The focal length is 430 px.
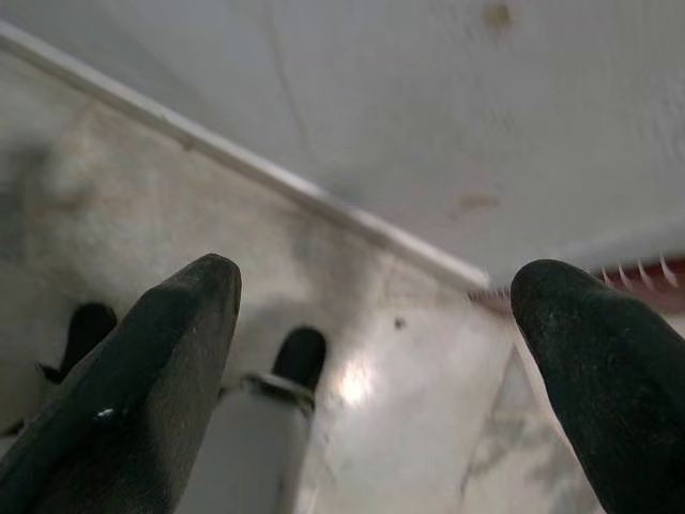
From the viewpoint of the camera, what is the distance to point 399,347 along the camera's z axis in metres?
0.650

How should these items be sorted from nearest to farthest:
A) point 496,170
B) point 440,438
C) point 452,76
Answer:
1. point 452,76
2. point 496,170
3. point 440,438

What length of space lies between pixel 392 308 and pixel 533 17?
51.1 centimetres

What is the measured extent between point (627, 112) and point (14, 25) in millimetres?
718

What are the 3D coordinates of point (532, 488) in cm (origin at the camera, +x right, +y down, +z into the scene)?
(28.0, 34.7, 63.1)

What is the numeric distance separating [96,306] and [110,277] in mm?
48

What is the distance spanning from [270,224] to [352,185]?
0.209 metres

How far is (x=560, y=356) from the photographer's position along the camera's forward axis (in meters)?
0.080

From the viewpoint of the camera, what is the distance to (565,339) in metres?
0.078

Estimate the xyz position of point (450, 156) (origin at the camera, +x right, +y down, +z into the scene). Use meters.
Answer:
(0.081, -0.073, 0.325)

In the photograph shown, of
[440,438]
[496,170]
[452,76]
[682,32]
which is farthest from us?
[440,438]

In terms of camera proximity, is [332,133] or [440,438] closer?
[332,133]

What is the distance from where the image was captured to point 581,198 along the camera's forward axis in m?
0.289

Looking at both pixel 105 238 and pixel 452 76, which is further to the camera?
pixel 105 238

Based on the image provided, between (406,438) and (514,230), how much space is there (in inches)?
15.23

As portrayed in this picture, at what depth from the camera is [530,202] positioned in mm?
330

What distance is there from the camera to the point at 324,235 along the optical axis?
2.184 feet

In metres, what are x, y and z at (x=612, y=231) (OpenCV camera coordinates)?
(0.192, -0.015, 0.305)

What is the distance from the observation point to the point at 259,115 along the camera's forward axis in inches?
17.06

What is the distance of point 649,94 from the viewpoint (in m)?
0.188

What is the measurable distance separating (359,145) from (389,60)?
132mm

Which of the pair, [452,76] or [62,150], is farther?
[62,150]

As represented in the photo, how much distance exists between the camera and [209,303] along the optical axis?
7.9cm
